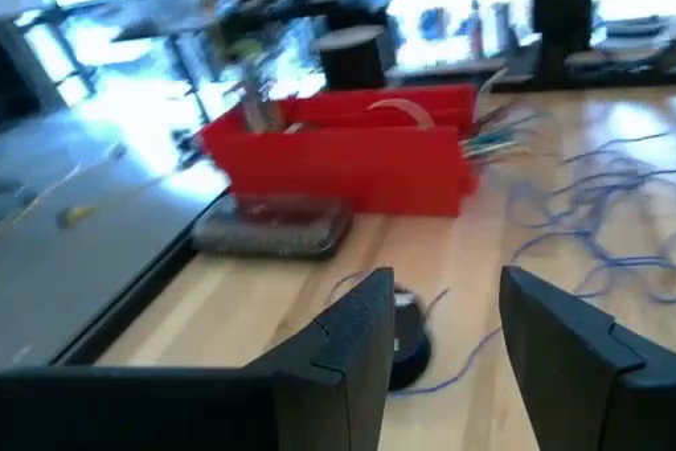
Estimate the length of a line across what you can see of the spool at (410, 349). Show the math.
Actual span ≈ 6.3 cm
Endpoints: (409, 385), (414, 294)
Span in the image = √((414 − 409)² + (385 − 294)²) = 91 px
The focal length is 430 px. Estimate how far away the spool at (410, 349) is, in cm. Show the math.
Depth = focal length × actual span ÷ span in the image = 430 × 6.3 ÷ 91 = 29.8 cm
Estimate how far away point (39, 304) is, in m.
1.67
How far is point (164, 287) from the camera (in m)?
0.41
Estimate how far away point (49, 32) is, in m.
3.15
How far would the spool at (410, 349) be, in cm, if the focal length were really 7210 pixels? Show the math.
Depth = focal length × actual span ÷ span in the image = 7210 × 6.3 ÷ 91 = 499.2 cm
